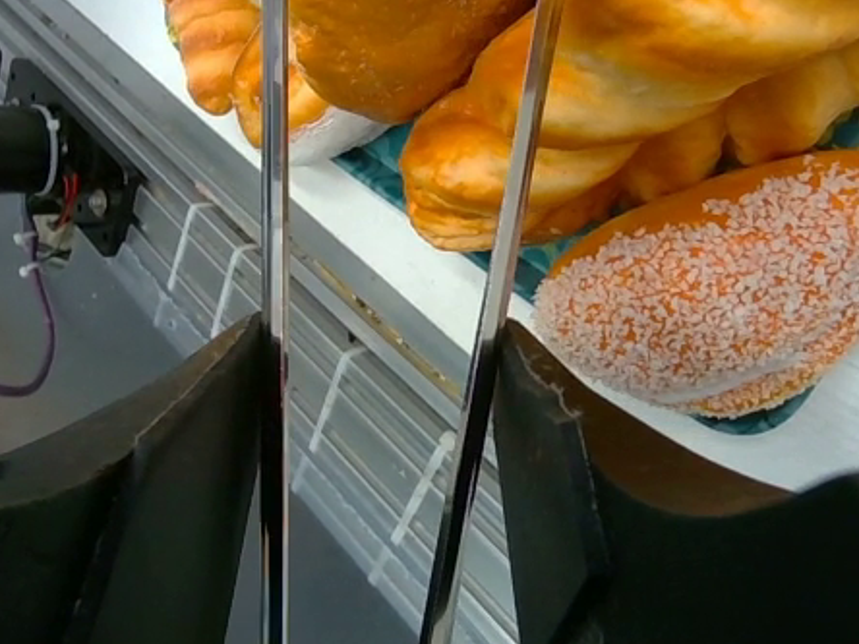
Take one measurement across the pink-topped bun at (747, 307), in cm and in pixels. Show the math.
Real span ≈ 6.3 cm
Edges: (699, 185), (784, 401)
Span in the image = √((784 − 699)² + (401 − 185)²) = 232 px
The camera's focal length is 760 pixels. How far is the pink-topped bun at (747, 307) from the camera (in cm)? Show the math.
Depth = focal length × real span / span in the image = 760 × 6.3 / 232 = 20.6 cm
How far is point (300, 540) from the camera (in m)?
0.415
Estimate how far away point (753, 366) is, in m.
0.198
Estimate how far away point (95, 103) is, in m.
0.539
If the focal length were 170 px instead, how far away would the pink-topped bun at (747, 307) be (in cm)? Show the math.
Depth = focal length × real span / span in the image = 170 × 6.3 / 232 = 4.6 cm
